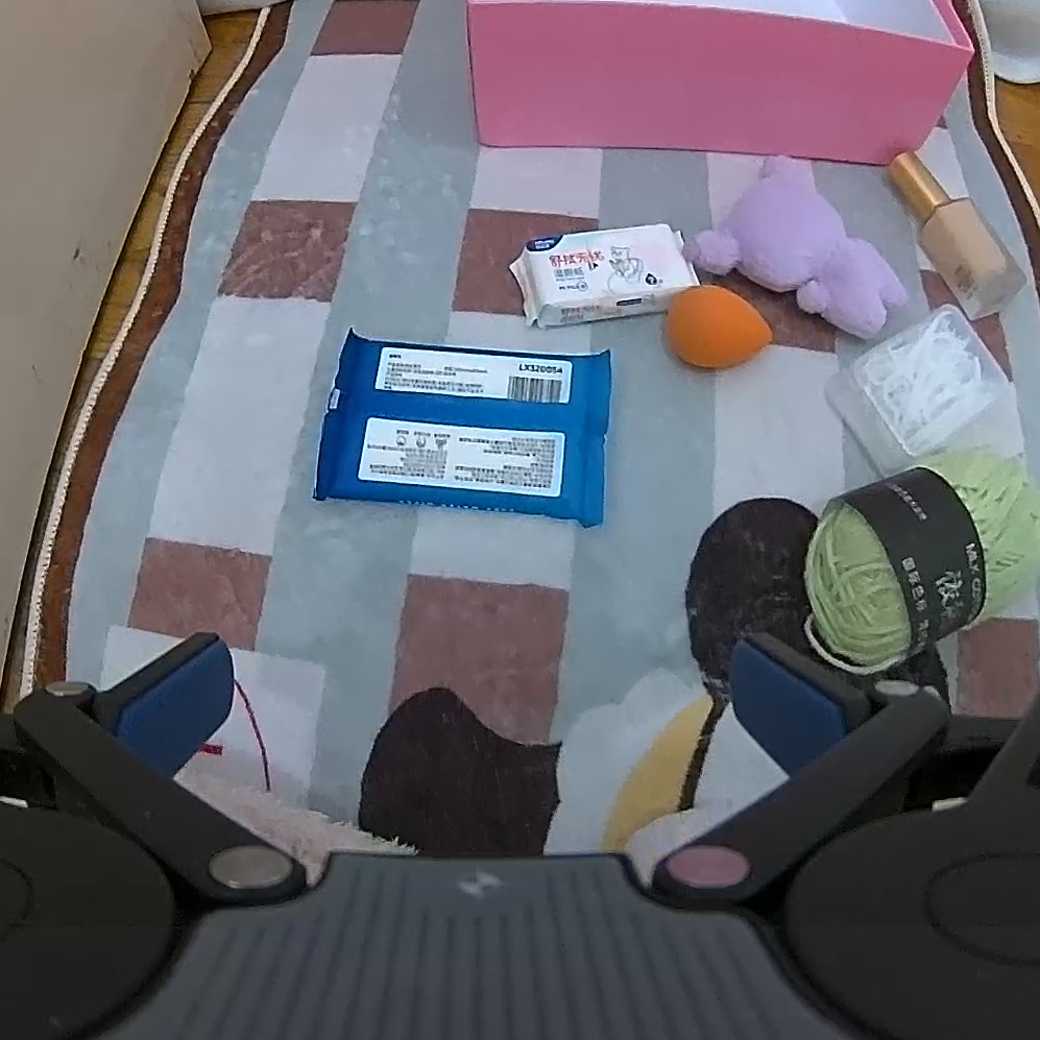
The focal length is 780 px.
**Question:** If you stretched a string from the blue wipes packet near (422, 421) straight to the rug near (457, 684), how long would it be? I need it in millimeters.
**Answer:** 116 millimeters

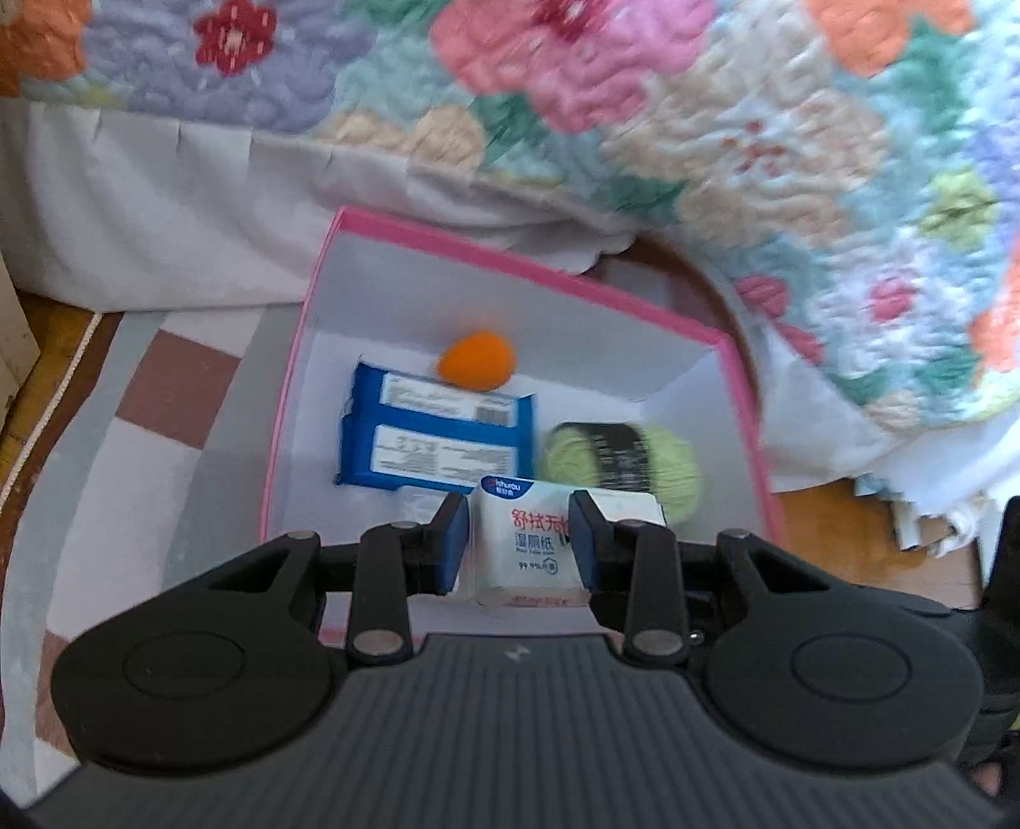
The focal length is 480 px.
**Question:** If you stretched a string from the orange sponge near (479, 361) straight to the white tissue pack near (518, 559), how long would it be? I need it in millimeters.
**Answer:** 173 millimeters

